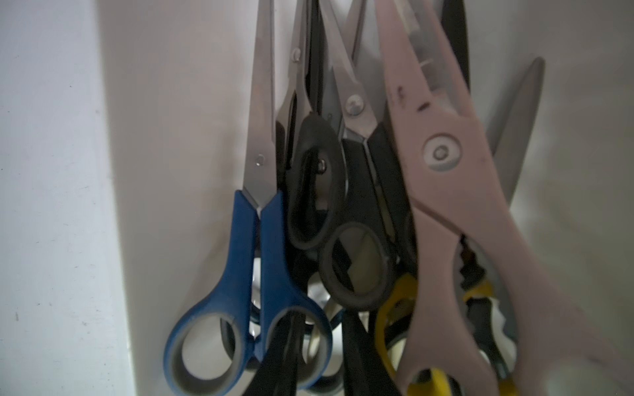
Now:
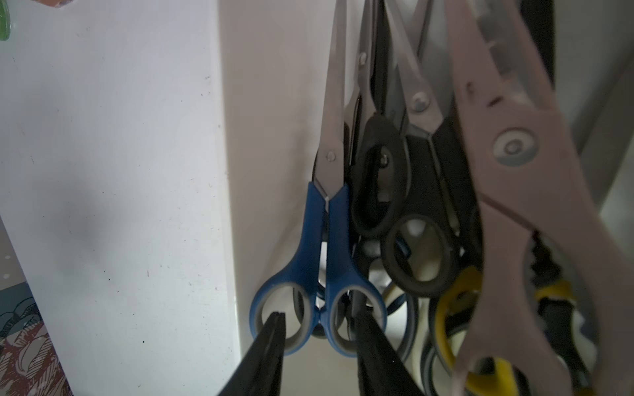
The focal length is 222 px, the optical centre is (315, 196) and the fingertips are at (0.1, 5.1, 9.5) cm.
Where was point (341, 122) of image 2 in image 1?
[272, 122]
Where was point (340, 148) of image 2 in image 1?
[272, 151]
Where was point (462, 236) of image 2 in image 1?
[398, 244]
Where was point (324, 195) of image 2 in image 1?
[255, 205]
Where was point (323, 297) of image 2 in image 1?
[258, 321]
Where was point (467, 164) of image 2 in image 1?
[400, 170]
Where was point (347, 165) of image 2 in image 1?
[282, 170]
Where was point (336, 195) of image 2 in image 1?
[268, 204]
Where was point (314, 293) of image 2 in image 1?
[247, 320]
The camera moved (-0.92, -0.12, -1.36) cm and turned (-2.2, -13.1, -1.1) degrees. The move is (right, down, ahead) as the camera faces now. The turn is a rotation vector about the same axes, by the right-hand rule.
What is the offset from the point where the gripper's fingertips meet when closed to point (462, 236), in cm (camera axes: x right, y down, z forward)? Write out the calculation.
In image 1: (398, 244)
Lens distortion: small
Without the rotation = (398, 244) rotated by (2.2, 13.1, 1.1) degrees = (460, 243)
Shift in y = 243 - 236 = 7 px, too small to triangulate
Estimated depth ~ 8.4 cm
Right of the camera = (x - centre x) * depth / focal length = (462 - 315) * 8.4 / 222 = 5.6 cm
Down from the camera = (y - centre y) * depth / focal length = (236 - 196) * 8.4 / 222 = 1.5 cm
From the fingertips = (right, down, depth) - fingertips = (5.6, 1.5, 8.4) - (0.1, 5.1, 9.5) = (5.5, -3.6, -1.1) cm
Is that point where the fingertips would close? no
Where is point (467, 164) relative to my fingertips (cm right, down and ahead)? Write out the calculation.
In image 1: (400, 170)
Lens distortion: small
Without the rotation = (400, 170) rotated by (2.2, 13.1, 1.1) degrees = (466, 160)
Shift in y = 160 - 164 = -4 px, too small to triangulate
Estimated depth ~ 8.2 cm
Right of the camera = (x - centre x) * depth / focal length = (467 - 315) * 8.2 / 222 = 5.6 cm
Down from the camera = (y - centre y) * depth / focal length = (164 - 196) * 8.2 / 222 = -1.2 cm
From the fingertips = (right, down, depth) - fingertips = (5.6, -1.2, 8.2) - (0.1, 5.1, 9.5) = (5.5, -6.3, -1.3) cm
Is that point where the fingertips would close? no
